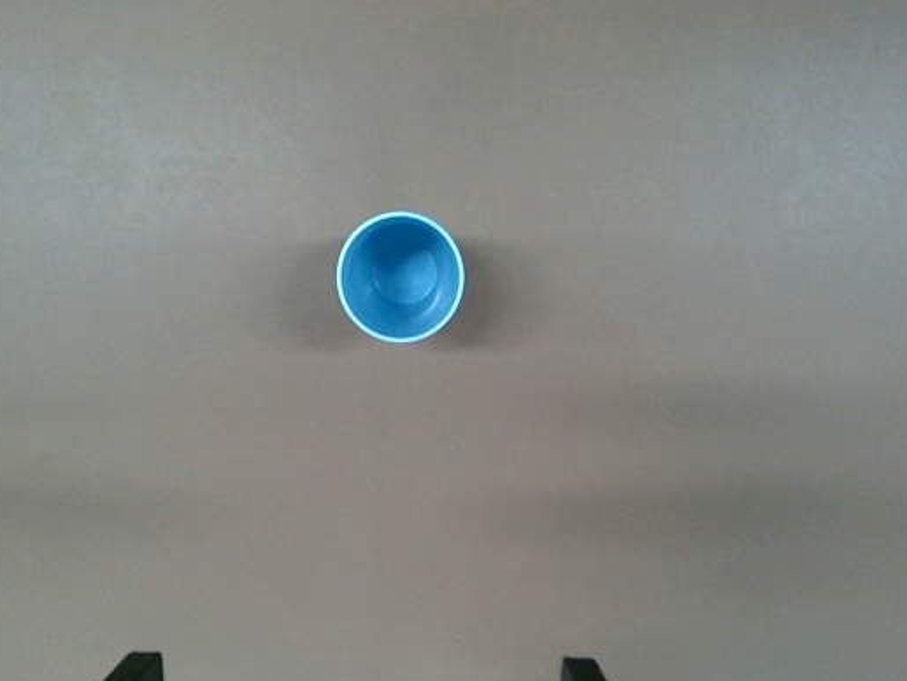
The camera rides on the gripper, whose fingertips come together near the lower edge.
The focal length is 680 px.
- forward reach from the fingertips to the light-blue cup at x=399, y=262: 36.0 centimeters
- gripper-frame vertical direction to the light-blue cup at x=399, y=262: up
